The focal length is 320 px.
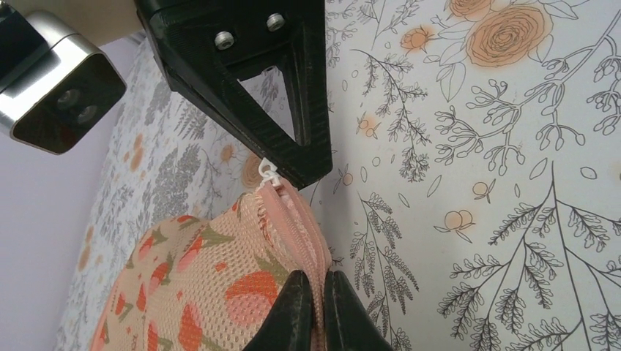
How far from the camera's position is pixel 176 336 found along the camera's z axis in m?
0.14

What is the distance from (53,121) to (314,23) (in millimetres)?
105

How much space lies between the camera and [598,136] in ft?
0.44

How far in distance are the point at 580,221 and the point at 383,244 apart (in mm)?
89

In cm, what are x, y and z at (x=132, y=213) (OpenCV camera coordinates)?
(-24.5, 5.3, 43.2)

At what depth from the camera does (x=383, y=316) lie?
166 mm

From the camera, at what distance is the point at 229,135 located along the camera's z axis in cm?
33.1

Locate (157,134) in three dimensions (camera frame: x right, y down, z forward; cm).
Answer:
(-22.8, -5.9, 46.6)

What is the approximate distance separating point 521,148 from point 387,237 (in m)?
0.08

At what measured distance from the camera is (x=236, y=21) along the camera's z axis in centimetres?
11.4

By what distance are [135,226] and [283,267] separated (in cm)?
37.0

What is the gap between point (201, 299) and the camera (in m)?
0.13

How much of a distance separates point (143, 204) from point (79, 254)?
22.8 cm

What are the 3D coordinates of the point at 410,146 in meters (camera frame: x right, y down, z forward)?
(0.059, -0.017, 0.190)

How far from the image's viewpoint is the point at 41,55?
0.10m

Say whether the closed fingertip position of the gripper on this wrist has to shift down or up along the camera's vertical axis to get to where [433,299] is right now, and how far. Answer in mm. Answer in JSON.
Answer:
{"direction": "down", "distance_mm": 27}

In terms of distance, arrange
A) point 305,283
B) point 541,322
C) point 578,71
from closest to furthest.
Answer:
point 305,283 < point 541,322 < point 578,71

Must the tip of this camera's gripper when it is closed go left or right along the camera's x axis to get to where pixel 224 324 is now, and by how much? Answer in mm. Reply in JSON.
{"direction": "left", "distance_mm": 35}

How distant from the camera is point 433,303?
153mm

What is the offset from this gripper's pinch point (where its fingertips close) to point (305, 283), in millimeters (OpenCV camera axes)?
(-3, -6, -12)

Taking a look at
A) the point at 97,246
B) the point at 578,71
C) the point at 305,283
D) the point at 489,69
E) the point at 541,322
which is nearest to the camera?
the point at 305,283

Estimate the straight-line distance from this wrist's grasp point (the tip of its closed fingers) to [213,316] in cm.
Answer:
5.5

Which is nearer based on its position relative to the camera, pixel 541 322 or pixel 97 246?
pixel 541 322

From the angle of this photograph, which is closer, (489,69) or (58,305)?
(489,69)

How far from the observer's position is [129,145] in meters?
0.54

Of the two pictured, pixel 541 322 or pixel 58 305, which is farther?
pixel 58 305
